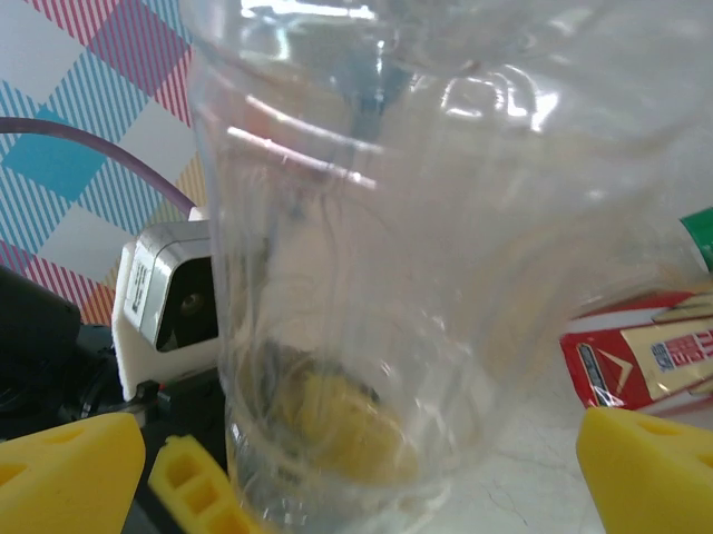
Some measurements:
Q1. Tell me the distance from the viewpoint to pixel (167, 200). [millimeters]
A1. About 629 millimeters from the camera.

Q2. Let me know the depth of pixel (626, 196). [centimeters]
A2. Looks like 35.1 centimeters.

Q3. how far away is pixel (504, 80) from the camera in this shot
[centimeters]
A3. 41.0 centimeters from the camera.

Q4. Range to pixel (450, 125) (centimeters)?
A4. 39.9 centimeters or so.

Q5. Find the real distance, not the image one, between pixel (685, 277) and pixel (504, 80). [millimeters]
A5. The distance is about 231 millimeters.

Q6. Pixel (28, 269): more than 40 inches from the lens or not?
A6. No

